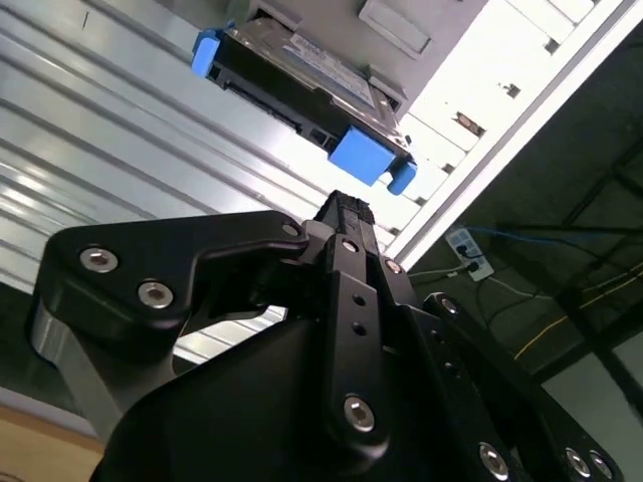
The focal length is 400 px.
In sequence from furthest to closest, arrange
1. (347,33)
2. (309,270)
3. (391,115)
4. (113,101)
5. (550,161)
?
(550,161) > (113,101) > (347,33) > (391,115) > (309,270)

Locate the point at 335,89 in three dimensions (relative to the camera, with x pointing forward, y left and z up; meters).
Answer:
(0.196, -0.007, 0.073)

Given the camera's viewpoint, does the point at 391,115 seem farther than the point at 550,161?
No

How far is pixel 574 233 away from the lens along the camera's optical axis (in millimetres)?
1188

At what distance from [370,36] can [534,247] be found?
1257 mm

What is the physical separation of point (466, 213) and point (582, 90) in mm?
457

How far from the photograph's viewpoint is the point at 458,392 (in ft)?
0.265

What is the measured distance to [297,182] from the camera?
1.228ft

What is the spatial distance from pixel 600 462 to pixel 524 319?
1.656m

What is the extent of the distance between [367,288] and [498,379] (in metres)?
0.041

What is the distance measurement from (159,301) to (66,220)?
0.407m

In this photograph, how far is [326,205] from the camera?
0.564 ft

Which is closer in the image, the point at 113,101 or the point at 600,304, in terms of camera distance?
the point at 113,101

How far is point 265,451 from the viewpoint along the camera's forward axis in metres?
0.061

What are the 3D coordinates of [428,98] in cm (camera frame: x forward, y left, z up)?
(32.9, -9.0, 11.5)

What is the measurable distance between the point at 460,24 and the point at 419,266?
118.3 cm

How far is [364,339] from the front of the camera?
84 millimetres

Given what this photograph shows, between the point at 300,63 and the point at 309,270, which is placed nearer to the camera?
the point at 309,270

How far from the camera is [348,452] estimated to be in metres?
0.060

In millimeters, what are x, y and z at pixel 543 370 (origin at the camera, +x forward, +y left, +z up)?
(1682, -952, -564)

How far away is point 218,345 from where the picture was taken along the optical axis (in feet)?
1.622

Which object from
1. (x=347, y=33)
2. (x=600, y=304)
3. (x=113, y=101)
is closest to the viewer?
(x=347, y=33)

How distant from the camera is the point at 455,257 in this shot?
1389 mm
